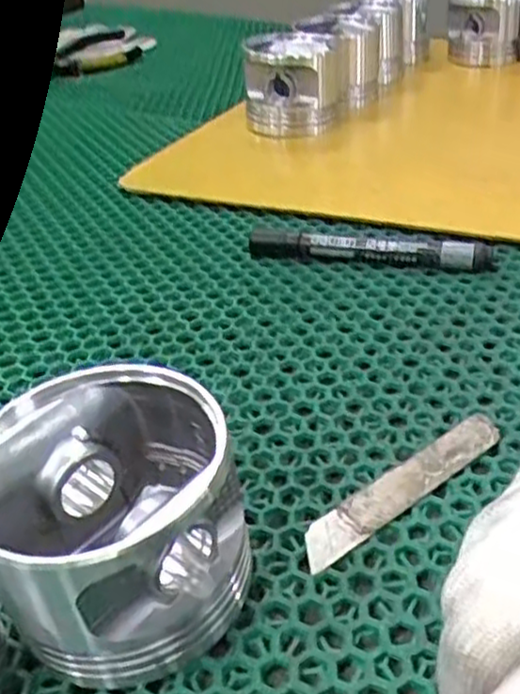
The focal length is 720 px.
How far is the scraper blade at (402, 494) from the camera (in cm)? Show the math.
Edge pixels: (306, 555), (491, 421)
True size ≈ 9.1 cm
Apparent size = √((491 - 306)² + (555 - 421)²) = 228 px
Distance = focal length × true size / apparent size = 720 × 9.1 / 228 = 28.7 cm
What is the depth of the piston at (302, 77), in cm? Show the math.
Edge pixels: (244, 84), (348, 84)
True size ≈ 8.9 cm
Apparent size = 348 - 244 = 104 px
Distance = focal length × true size / apparent size = 720 × 8.9 / 104 = 61.6 cm
